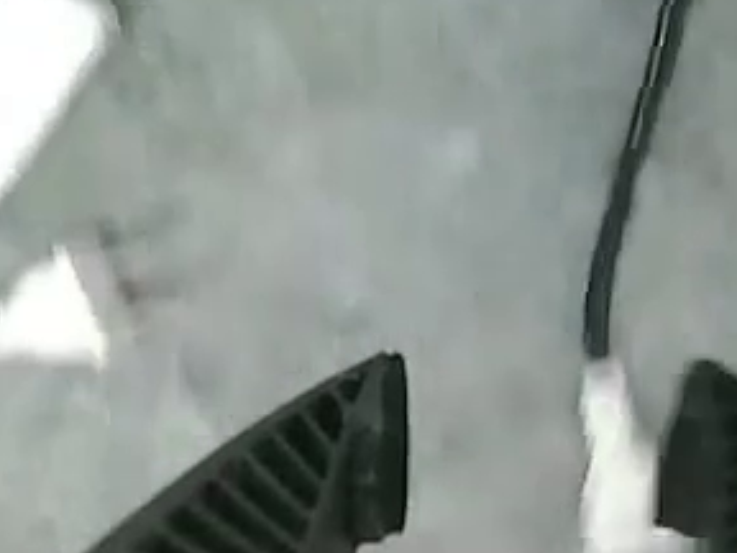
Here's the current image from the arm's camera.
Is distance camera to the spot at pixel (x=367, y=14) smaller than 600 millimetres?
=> yep
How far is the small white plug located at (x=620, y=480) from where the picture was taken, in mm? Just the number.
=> 252
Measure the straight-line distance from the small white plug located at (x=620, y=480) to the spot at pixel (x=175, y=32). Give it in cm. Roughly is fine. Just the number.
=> 14
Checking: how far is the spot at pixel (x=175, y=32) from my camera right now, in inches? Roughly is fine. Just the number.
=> 10
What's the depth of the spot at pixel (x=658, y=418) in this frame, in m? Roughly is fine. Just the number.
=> 0.25
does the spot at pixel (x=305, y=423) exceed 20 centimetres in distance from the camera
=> nope
